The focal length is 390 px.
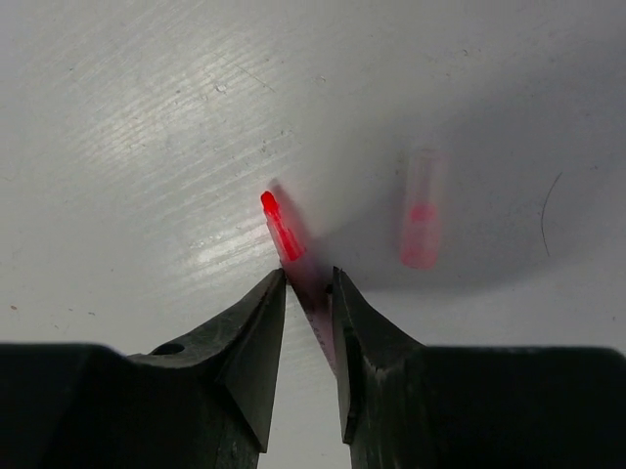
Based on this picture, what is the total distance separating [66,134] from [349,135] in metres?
0.103

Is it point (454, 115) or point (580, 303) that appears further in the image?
point (580, 303)

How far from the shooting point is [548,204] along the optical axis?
0.127 metres

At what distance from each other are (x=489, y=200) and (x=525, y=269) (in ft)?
0.101

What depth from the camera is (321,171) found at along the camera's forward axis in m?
0.132

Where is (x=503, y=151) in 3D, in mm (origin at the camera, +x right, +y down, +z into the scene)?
(58, -26, 122)

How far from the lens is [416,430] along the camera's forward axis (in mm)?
35

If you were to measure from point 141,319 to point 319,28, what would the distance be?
142mm

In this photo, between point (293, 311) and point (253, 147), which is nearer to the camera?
point (253, 147)

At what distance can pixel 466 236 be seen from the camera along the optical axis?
13.6 centimetres

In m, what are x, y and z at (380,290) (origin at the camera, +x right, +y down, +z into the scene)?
(0.023, 0.023, 0.150)

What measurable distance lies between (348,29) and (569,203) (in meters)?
0.090

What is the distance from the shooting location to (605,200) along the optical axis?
12.4cm

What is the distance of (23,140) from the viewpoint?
142 mm

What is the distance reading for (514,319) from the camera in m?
0.148

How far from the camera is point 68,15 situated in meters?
0.121

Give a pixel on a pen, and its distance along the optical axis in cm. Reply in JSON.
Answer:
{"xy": [285, 235], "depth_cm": 14.3}

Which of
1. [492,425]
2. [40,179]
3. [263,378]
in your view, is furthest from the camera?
[40,179]
